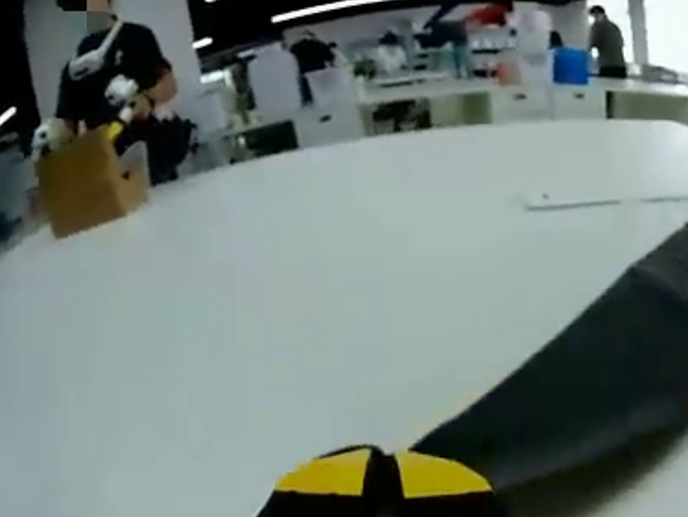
Distance to the point at (685, 198) exceeds distance to the point at (528, 449) by how much?
[A] 82 mm
[B] 141 mm
[C] 243 mm
C

Where along the depth axis is the point at (587, 311), counting from the camera?
[A] 1107 mm
[B] 250 mm
[C] 526 mm
[D] 119 mm
B

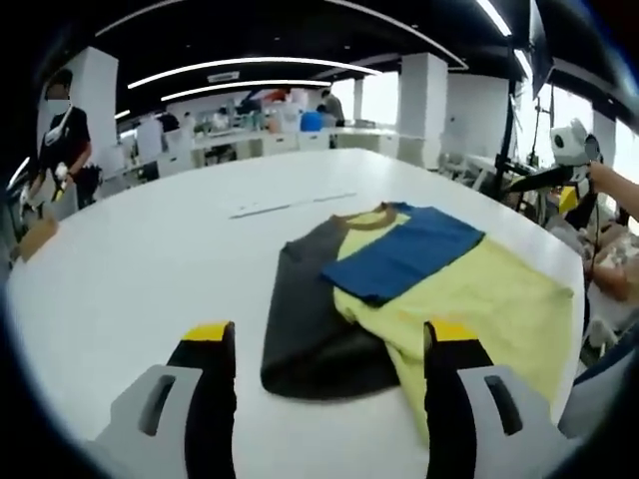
Distance to the point at (246, 261) exceeds distance to the point at (419, 291) by how much?
[A] 33 mm
[B] 20 mm
[C] 53 mm
C

Where along the depth axis is the point at (442, 202), counting from the camera?
[A] 482 mm
[B] 862 mm
A

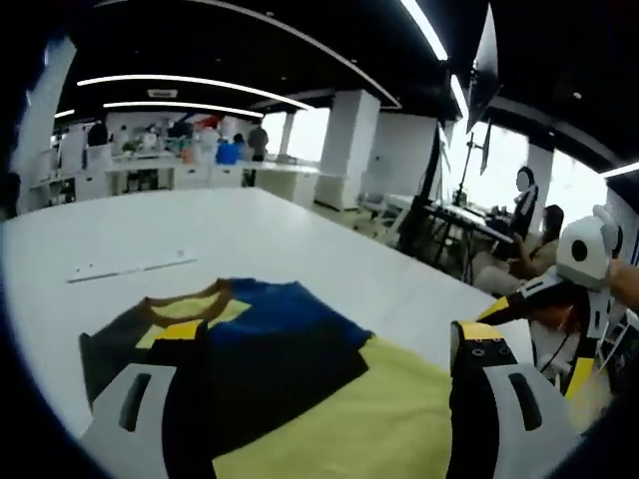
Distance to the point at (234, 120) exceeds distance to the point at (246, 165) by how much?
[A] 5690 mm
[B] 2663 mm
B

Where along the depth axis is the point at (338, 406), counting from the camera?
[A] 145 mm
[B] 102 mm
A

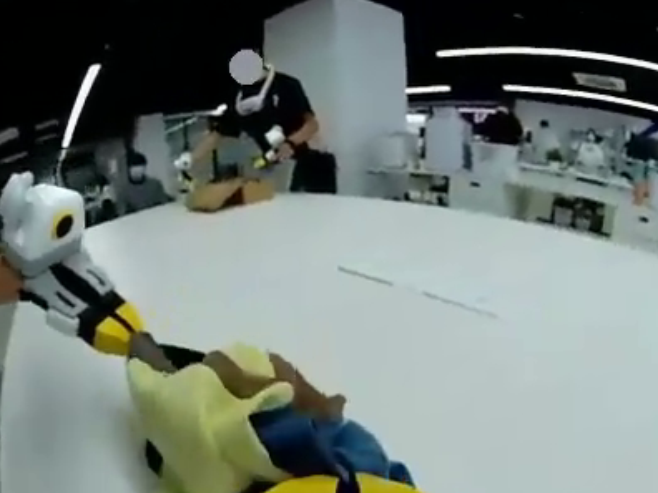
Distance to the point at (589, 218) exceeds distance to the point at (499, 478) by how much?
[A] 1728 mm
[B] 4922 mm
[C] 2449 mm
[D] 3472 mm
D

Where along the depth axis is the point at (479, 45), counting from the camera?
[A] 4312 mm
[B] 8373 mm
[C] 1144 mm
[D] 2221 mm
A

